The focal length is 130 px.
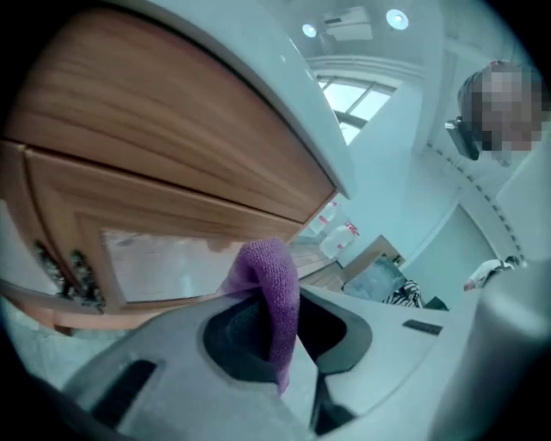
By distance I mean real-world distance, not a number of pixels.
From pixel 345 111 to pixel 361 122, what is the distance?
673 mm

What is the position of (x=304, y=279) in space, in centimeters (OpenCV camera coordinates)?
(22.3, 51.4, 111.7)

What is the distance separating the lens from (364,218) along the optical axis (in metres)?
2.196

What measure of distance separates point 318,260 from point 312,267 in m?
0.270

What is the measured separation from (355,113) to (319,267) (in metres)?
4.012

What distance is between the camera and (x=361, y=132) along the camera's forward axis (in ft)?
7.701

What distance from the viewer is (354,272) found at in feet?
6.646

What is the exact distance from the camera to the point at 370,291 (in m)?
1.536

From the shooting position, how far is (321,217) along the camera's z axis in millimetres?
1849

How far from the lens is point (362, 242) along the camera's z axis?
85.03 inches

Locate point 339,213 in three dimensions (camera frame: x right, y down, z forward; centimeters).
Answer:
(120.0, -19.0, 248.2)

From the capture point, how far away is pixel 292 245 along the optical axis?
1252mm

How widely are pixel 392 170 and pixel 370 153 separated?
0.577m

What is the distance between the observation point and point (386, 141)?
2.000 metres

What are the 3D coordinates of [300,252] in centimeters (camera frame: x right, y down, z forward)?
(21.3, 30.3, 128.4)

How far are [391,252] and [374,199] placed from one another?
1012 millimetres

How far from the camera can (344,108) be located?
2.808 meters
